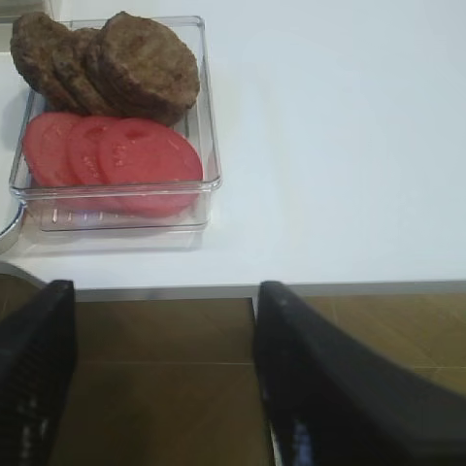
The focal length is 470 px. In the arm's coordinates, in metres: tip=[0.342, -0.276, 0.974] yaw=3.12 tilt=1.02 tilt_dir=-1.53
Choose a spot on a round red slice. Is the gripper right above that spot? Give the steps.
Round red slice: at (44, 145)
Going straight down, the gripper lands at: (194, 445)
Offset right in the image ≈ -0.093 m
Offset up in the image ≈ 0.176 m
Image right, in the arm's axes = (cos(yaw), sin(yaw)) = (cos(3.12), sin(3.12)) = (-1.000, 0.022)
Image up, in the arm's axes = (-sin(yaw), cos(yaw)) = (-0.022, -1.000)
Move = offset right * image right + offset up * image up = -0.093 * (-1.000, 0.022) + 0.176 * (-0.022, -1.000) = (0.089, -0.178) m
Target = tip + move = (0.342, -0.276) + (0.089, -0.178) = (0.431, -0.454) m
Length of the move = sqrt(0.089^2 + (-0.178)^2) = 0.199 m
Lined up (within 0.02 m)? 0.199 >= 0.02, so no
